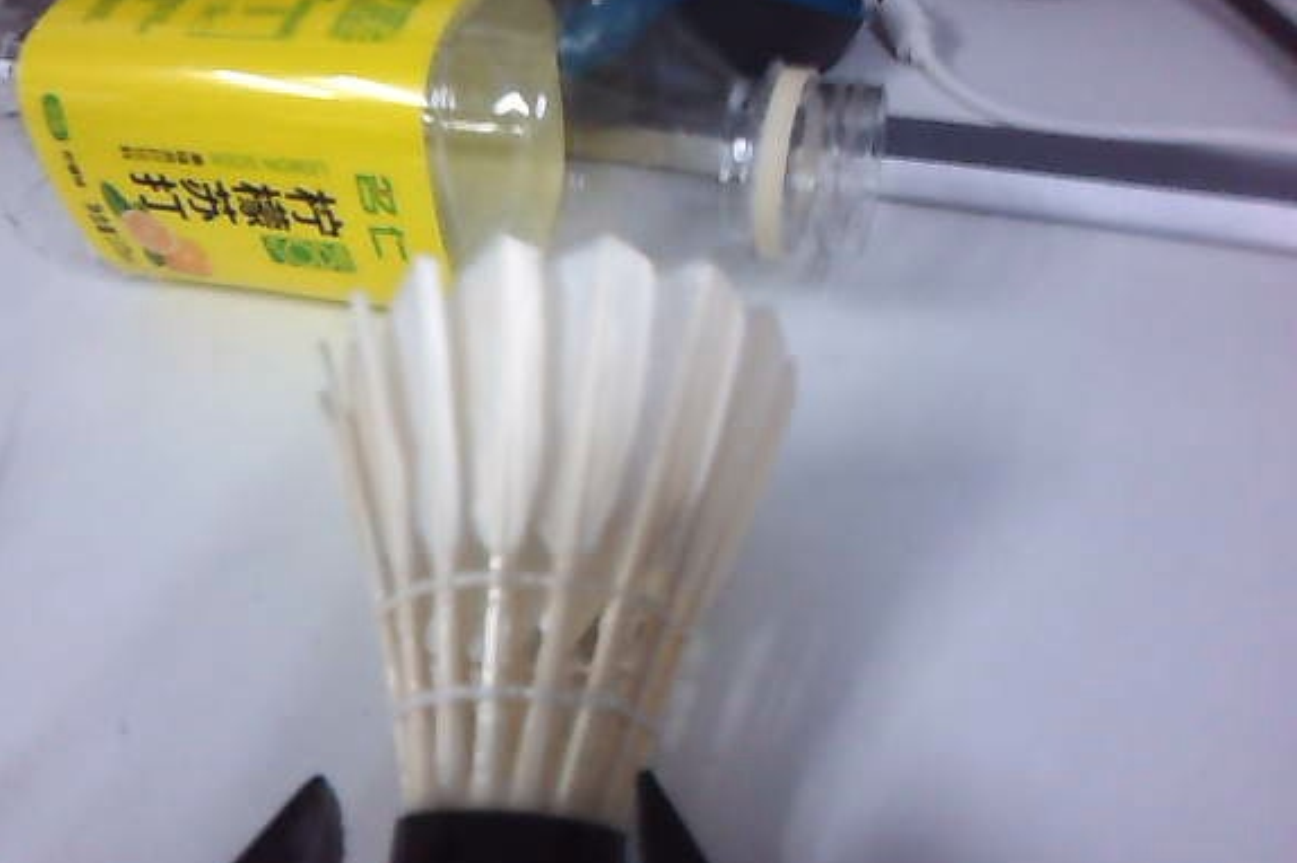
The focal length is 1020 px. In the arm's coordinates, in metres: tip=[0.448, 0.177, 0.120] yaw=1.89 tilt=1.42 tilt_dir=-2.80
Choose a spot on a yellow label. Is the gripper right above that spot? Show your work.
Yellow label: at (238, 120)
Spot straight below the gripper: (492, 790)
Gap right in the image ≈ -0.050 m
Gap up in the image ≈ 0.112 m
Image right, in the arm's axes = (cos(yaw), sin(yaw)) = (cos(1.89), sin(1.89)) = (-0.314, 0.949)
Image up, in the arm's axes = (-sin(yaw), cos(yaw)) = (-0.949, -0.314)
Move = gap right × image right + gap up × image up = -0.050 × (-0.314, 0.949) + 0.112 × (-0.949, -0.314) = (-0.091, -0.083) m
Goal = tip + move = (0.448, 0.177) + (-0.091, -0.083) = (0.357, 0.094) m
Length of the move = √((-0.091)² + (-0.083)²) = 0.123 m
Lined up (within 0.02 m)? 0.123 ≥ 0.02, so no
